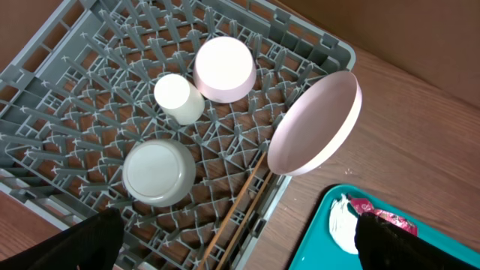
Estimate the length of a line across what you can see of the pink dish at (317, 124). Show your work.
Real size: about 16.9 cm
Opposite edges: (275, 172), (356, 79)
Size in pixels = sqrt((356 - 275)^2 + (172 - 79)^2) = 123 px
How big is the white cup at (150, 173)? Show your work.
Real size: about 11.2 cm
Opposite edges: (122, 173), (195, 173)
Size in pixels = 195 - 122 = 73 px
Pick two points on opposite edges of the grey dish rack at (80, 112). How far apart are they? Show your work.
Real size: about 44.8 cm
Opposite edges: (48, 19), (248, 175)
Size in pixels = sqrt((248 - 48)^2 + (175 - 19)^2) = 254 px
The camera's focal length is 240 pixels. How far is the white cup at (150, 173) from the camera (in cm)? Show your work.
Depth = focal length * real size / size in pixels = 240 * 11.2 / 73 = 36.8 cm
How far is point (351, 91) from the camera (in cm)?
32.1
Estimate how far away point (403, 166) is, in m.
0.49
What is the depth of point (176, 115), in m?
0.41
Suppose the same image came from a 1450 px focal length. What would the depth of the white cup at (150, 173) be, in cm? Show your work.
Depth = focal length * real size / size in pixels = 1450 * 11.2 / 73 = 222.5 cm
